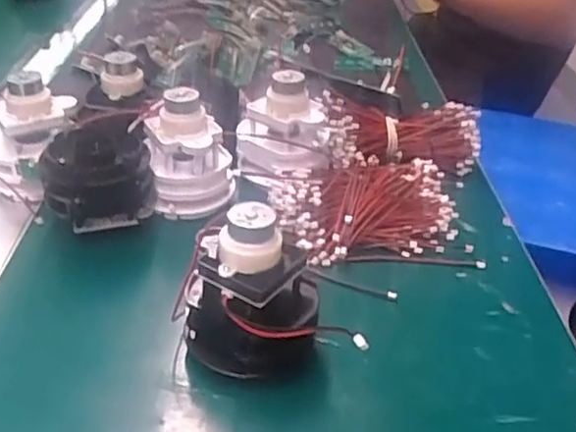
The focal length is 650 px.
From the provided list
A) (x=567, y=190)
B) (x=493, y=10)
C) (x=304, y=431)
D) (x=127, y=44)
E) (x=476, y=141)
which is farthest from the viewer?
(x=493, y=10)

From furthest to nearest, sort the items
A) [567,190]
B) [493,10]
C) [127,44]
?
1. [493,10]
2. [567,190]
3. [127,44]

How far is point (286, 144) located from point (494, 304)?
0.582ft

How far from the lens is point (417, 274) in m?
0.423

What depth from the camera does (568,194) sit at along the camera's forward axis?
85.7 centimetres

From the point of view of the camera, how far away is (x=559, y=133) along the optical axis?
3.412ft

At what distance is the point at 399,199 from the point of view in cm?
45.6

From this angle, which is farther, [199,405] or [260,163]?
[260,163]

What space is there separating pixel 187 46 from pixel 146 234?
326mm

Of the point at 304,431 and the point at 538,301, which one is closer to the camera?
the point at 304,431

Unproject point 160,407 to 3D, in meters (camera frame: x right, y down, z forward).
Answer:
(-0.064, 0.096, 0.324)

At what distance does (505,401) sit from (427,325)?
64 millimetres

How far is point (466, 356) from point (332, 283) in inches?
3.58

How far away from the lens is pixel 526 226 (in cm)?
78.9

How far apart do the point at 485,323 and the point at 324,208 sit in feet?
0.416

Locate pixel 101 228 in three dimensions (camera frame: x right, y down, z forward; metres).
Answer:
(-0.124, 0.008, 0.431)

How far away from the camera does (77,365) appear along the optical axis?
0.337 m

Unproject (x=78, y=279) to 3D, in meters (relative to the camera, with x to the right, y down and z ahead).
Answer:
(-0.127, 0.038, 0.392)

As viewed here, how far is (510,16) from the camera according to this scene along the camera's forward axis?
1.018 m

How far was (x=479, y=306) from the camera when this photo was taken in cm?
40.0

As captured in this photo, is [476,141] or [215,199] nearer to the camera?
[215,199]

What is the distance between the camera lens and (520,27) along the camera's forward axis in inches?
40.85

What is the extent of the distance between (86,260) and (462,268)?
0.241 m
